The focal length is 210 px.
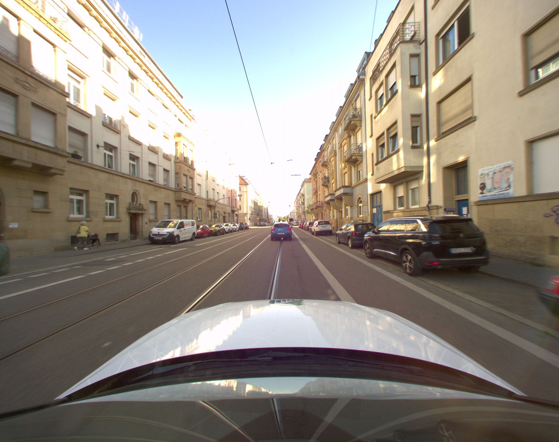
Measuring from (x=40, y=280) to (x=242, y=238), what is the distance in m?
14.0

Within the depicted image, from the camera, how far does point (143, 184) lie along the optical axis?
18662mm

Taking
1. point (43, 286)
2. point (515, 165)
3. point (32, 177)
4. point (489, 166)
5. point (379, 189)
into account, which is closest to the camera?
point (43, 286)

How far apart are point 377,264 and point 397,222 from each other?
5.22 feet

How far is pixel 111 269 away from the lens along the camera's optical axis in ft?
24.1

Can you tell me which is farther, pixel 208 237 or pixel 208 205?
pixel 208 205

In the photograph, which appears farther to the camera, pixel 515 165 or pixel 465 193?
pixel 465 193

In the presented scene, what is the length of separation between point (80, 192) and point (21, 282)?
31.0ft

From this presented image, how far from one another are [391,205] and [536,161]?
27.3ft

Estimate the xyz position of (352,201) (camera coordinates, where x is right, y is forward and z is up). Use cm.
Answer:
(751, 2270, 200)

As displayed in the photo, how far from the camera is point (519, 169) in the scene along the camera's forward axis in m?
6.60

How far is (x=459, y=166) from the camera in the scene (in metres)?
9.39

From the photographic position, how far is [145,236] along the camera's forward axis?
18742 millimetres

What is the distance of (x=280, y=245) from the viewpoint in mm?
13472

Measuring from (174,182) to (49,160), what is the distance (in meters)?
13.5

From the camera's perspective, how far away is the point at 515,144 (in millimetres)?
6708

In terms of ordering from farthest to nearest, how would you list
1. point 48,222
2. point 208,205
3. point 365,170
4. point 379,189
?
point 208,205, point 365,170, point 379,189, point 48,222

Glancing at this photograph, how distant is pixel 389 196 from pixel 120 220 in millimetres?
20076

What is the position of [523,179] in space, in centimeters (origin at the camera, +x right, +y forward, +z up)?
(745, 650, 122)

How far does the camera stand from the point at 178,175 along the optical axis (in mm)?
23523

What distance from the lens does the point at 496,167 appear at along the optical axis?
7308 mm

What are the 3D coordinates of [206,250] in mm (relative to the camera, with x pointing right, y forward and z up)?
(-4275, 11554, -1698)

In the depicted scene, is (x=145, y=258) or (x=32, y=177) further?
(x=32, y=177)
